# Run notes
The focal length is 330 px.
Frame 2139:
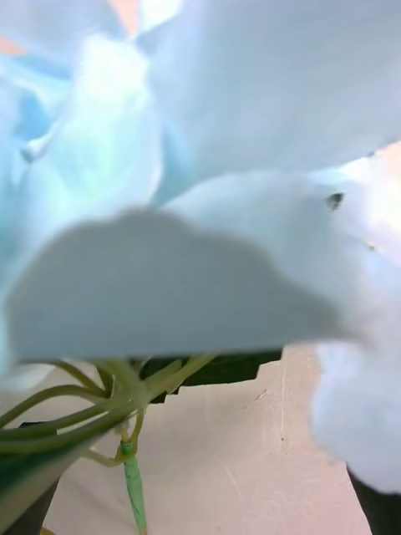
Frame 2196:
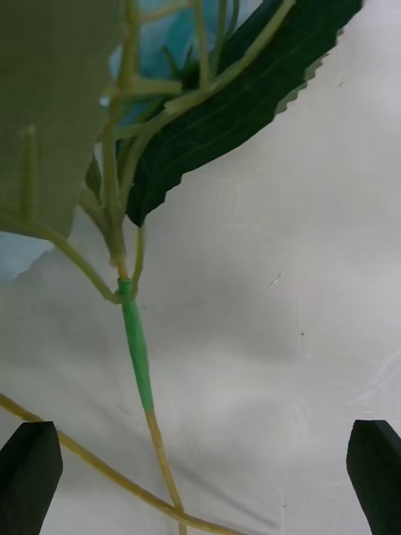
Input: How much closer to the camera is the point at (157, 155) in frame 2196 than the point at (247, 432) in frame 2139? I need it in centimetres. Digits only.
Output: 3.7
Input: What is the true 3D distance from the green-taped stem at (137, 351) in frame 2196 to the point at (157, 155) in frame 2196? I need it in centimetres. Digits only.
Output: 7.5
